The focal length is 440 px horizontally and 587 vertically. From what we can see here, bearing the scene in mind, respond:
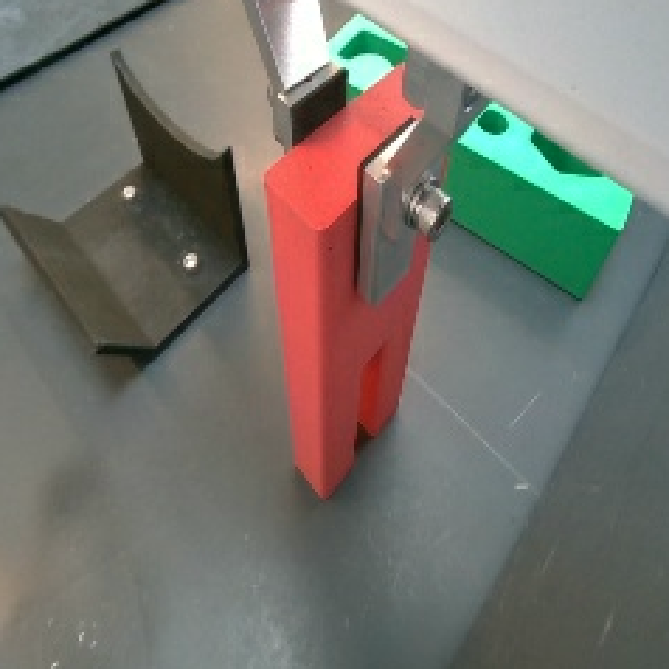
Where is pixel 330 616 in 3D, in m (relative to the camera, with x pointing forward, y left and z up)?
(0.211, 0.002, -0.102)

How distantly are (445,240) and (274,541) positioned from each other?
7.70 inches

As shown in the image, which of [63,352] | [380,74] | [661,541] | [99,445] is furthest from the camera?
[380,74]

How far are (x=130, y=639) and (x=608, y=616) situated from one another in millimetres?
207

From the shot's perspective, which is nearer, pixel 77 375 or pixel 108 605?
pixel 108 605

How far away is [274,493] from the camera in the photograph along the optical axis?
9.32 inches

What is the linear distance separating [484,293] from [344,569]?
16.5 cm

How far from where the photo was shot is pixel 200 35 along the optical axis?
43.8cm

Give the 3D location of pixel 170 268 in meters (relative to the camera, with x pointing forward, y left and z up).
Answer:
(0.294, 0.112, 0.034)

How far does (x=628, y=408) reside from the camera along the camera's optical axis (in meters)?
0.234

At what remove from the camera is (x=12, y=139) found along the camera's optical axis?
0.364m

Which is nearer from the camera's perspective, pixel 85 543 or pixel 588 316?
pixel 85 543

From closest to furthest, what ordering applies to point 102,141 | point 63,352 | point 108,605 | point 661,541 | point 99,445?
point 661,541
point 108,605
point 99,445
point 63,352
point 102,141

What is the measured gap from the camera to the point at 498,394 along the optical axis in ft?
0.868

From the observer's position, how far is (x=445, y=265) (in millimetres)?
309

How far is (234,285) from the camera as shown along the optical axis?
0.299 metres

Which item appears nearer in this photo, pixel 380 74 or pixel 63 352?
pixel 63 352

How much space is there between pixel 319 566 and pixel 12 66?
1.422ft

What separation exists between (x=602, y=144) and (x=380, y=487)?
195 millimetres

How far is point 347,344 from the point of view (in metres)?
0.169

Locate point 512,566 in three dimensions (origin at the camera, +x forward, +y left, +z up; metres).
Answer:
(0.211, -0.085, -0.083)

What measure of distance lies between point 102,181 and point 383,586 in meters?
0.305

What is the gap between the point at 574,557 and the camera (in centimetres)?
19.6
